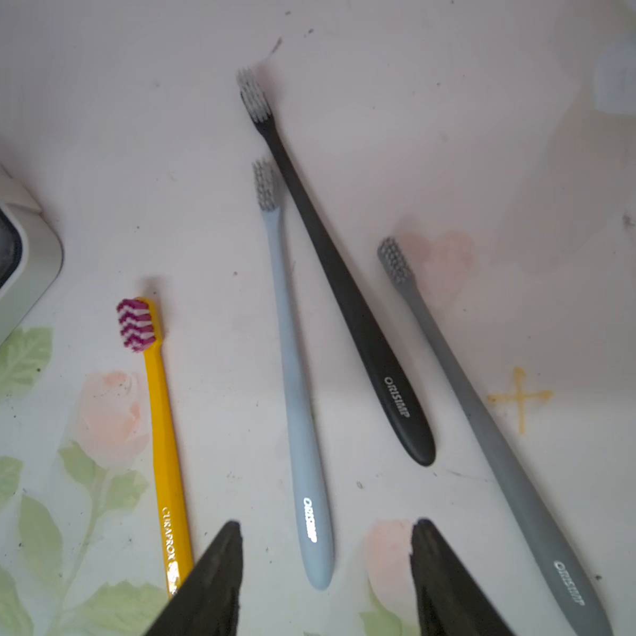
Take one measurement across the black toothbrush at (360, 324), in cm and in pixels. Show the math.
Real size ≈ 19.3 cm
Endpoints: (237, 78), (430, 464)
Size in the image = √((430 − 237)² + (464 − 78)²) = 432 px
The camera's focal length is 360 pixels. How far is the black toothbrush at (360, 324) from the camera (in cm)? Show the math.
Depth = focal length × real size ÷ size in the image = 360 × 19.3 ÷ 432 = 16.1 cm
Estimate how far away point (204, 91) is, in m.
0.18
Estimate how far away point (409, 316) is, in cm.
16.5
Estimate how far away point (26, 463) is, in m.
0.20
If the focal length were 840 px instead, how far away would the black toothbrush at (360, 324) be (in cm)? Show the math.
Depth = focal length × real size ÷ size in the image = 840 × 19.3 ÷ 432 = 37.5 cm
